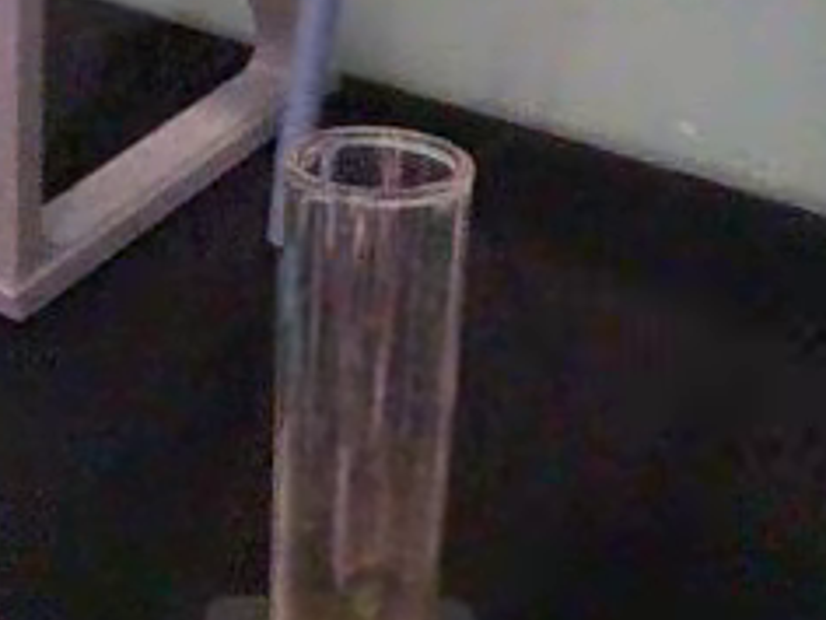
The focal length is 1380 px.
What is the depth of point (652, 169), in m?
0.457
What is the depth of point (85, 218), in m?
0.440
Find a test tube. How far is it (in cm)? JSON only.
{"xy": [358, 394], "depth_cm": 12.0}
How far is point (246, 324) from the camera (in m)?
0.411
